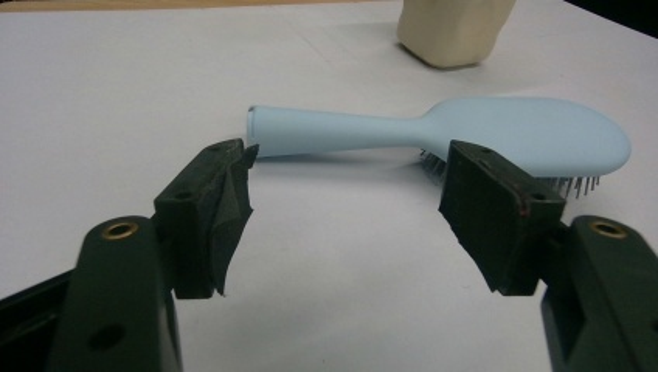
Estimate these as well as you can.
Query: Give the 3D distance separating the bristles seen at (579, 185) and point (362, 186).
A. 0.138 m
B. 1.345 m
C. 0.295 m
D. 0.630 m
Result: A
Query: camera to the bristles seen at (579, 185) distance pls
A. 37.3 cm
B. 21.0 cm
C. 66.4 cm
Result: B
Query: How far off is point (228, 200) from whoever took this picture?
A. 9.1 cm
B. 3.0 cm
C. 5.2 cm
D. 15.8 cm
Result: A
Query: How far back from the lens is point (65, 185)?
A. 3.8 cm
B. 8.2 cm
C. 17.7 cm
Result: C
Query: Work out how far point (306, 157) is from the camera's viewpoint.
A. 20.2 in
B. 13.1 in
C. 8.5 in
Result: C
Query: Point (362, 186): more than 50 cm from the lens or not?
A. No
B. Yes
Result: A
